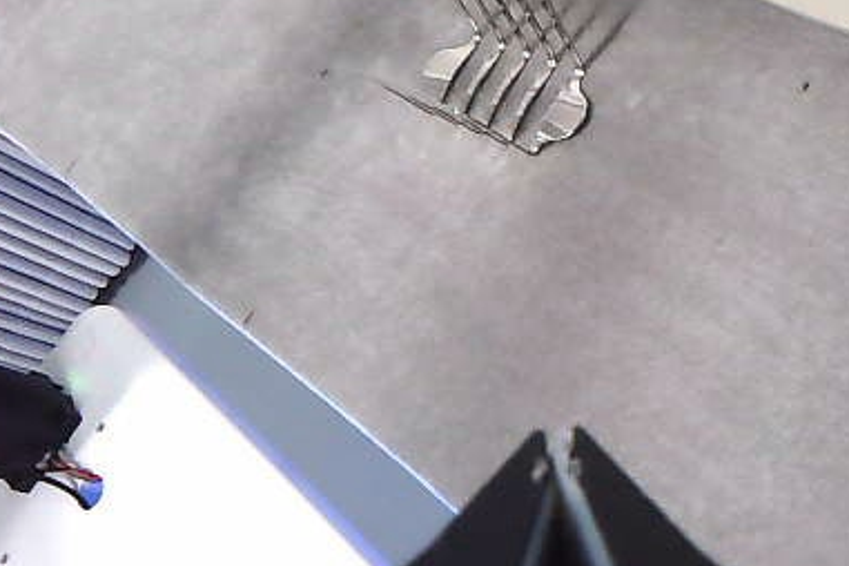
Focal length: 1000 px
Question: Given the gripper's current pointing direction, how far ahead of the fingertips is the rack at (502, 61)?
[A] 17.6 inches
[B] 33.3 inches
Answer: [A]

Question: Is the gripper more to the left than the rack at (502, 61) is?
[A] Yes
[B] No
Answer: [B]

